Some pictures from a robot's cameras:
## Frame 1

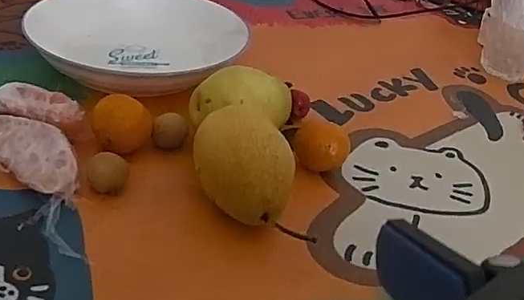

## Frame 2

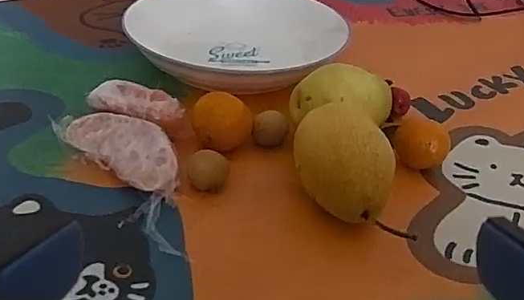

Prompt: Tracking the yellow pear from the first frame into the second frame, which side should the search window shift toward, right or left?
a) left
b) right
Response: b)

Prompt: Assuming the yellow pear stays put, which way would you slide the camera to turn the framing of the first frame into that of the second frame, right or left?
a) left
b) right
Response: a)

